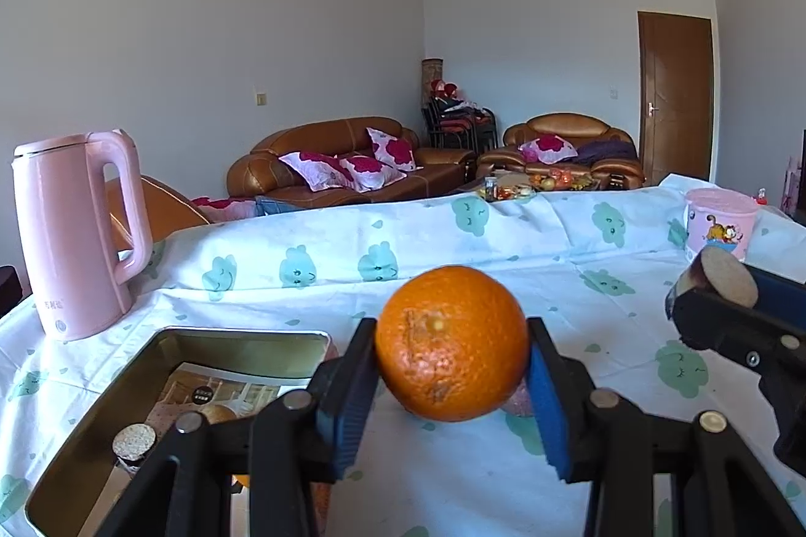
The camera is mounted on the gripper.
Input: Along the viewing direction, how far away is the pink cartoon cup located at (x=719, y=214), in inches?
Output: 13.8
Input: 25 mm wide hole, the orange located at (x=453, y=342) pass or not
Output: no
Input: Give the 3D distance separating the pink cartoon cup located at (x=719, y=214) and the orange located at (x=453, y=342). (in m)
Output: 0.402
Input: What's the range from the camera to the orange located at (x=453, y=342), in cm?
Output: 9.4
